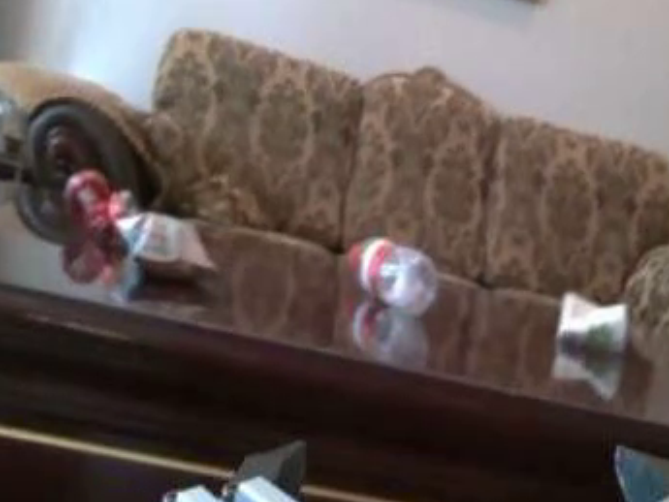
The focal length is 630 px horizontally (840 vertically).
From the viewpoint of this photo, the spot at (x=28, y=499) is 617 mm away.
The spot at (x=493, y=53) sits 2619 mm from the camera.
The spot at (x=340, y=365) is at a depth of 572 mm.
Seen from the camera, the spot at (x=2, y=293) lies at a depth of 574 mm.
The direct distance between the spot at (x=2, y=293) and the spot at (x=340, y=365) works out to 287 mm.
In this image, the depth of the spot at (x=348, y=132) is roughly 2382 mm.
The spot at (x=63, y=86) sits 2260 mm from the camera.
